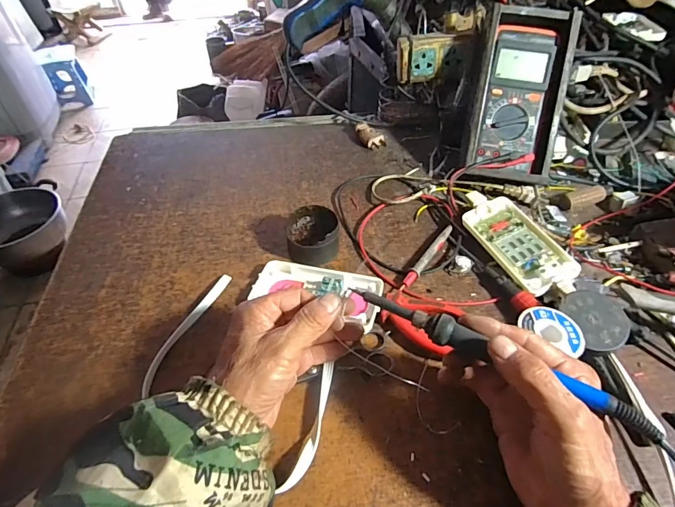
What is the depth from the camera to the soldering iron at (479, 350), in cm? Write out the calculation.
Edge pixels: (360, 290), (665, 439)
Actual size across the line of sight ≈ 23.8 cm
Apparent size = √((665 - 360)² + (439 - 290)²) = 339 px
Focal length ≈ 410 px
Distance = focal length × actual size / apparent size = 410 × 23.8 / 339 = 28.8 cm
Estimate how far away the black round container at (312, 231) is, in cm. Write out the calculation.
Edge pixels: (313, 204), (313, 266)
Actual size across the line of sight ≈ 6.9 cm
Apparent size = 266 - 204 = 62 px
Distance = focal length × actual size / apparent size = 410 × 6.9 / 62 = 45.6 cm
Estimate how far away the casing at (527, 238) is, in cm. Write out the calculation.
Edge pixels: (467, 194), (570, 292)
Actual size across the line of sight ≈ 15.6 cm
Apparent size = √((570 - 467)² + (292 - 194)²) = 142 px
Distance = focal length × actual size / apparent size = 410 × 15.6 / 142 = 45.0 cm
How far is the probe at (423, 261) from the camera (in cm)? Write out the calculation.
Edge pixels: (452, 226), (401, 289)
Actual size across the line of sight ≈ 8.8 cm
Apparent size = √((452 - 401)² + (289 - 226)²) = 81 px
Distance = focal length × actual size / apparent size = 410 × 8.8 / 81 = 44.5 cm
